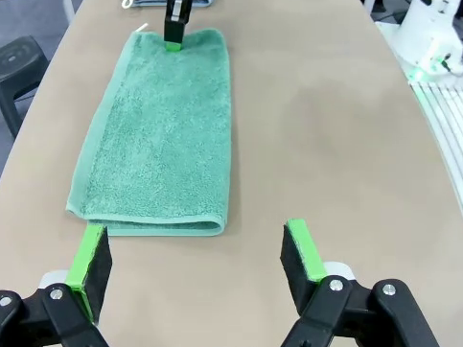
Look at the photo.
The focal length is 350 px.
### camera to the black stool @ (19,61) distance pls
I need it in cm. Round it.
approximately 131 cm

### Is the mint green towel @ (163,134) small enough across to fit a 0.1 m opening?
nope

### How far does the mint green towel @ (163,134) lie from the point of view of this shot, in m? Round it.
approximately 0.43 m

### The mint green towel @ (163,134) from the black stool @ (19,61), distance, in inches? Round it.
approximately 46 in

